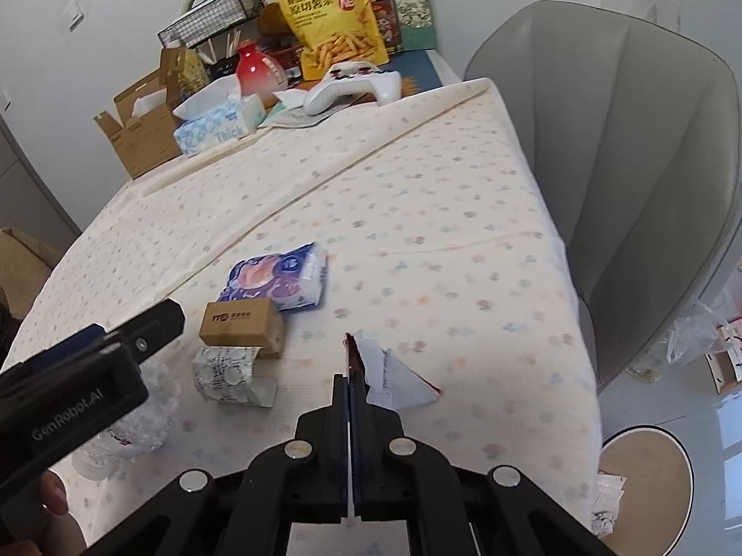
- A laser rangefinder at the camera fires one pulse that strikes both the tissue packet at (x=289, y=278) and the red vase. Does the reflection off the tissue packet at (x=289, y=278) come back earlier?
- Yes
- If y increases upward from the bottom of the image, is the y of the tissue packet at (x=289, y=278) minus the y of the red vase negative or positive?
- Negative
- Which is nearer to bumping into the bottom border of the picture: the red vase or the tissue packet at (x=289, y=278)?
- The tissue packet
